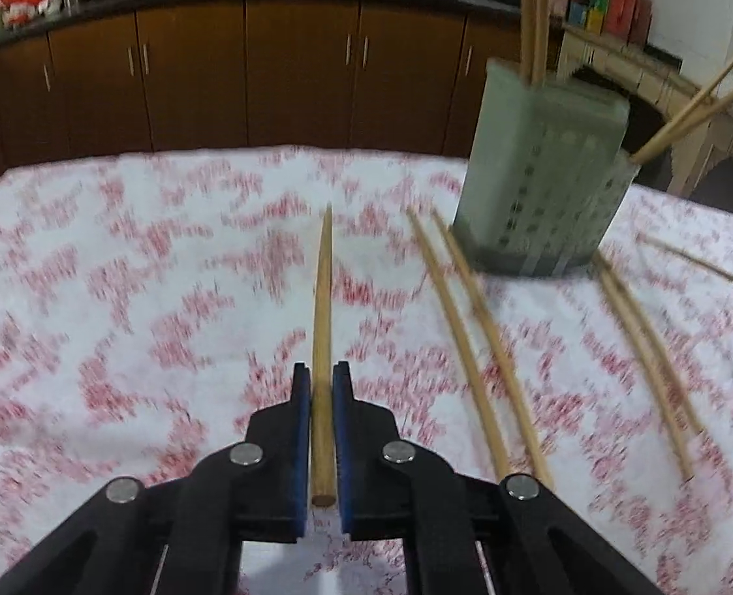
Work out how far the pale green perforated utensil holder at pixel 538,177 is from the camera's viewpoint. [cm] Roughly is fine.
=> 24 cm from the camera.
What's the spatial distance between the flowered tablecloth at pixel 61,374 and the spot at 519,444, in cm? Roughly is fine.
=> The distance is about 27 cm.
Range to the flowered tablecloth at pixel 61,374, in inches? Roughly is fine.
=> Estimated at 7 in.
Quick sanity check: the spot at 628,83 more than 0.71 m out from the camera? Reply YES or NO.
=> YES
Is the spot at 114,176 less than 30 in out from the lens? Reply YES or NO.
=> YES
